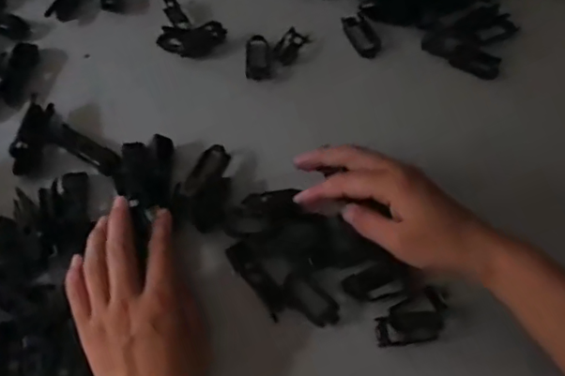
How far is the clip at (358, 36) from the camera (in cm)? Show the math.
Edge pixels: (348, 16), (375, 57)
Real size ~ 4.8 cm
Size in pixels = sqrt((375 - 348)**2 + (57 - 16)**2) = 49 px
Focal length ~ 560 px
Depth = focal length * real size / size in pixels = 560 * 4.8 / 49 = 54.9 cm
